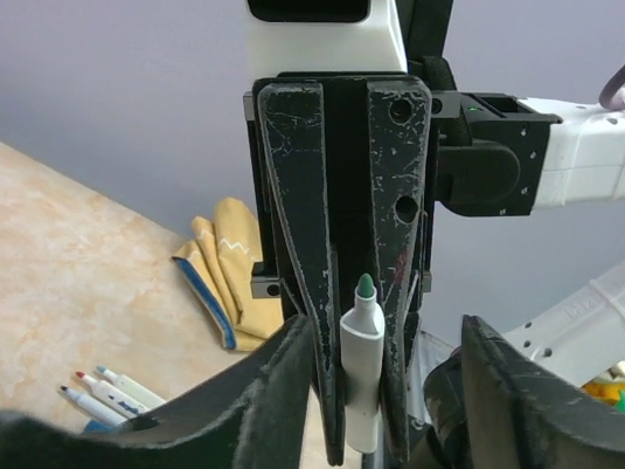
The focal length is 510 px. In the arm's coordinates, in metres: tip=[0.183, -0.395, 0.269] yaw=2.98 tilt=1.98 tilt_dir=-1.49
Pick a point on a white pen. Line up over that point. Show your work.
White pen: pixel (134, 390)
Spot straight below the gripper: (374, 345)
Gap right in the picture ≈ -0.090 m
Gap up in the picture ≈ 0.189 m, ignoring height (the point only appears below the landing spot because of the viewpoint)
Picture right, in the arm's axes = (cos(yaw), sin(yaw)) = (cos(2.98), sin(2.98)) = (-0.987, 0.161)
Picture up, in the arm's axes = (-sin(yaw), cos(yaw)) = (-0.161, -0.987)
Move = gap right * picture right + gap up * picture up = -0.090 * (-0.987, 0.161) + 0.189 * (-0.161, -0.987) = (0.058, -0.201) m
New position = tip + move = (0.183, -0.395) + (0.058, -0.201) = (0.241, -0.596) m
Length of the move = sqrt(0.058^2 + (-0.201)^2) = 0.209 m
Lined up to begin with (within 0.02 m)? 0.209 >= 0.02, so no
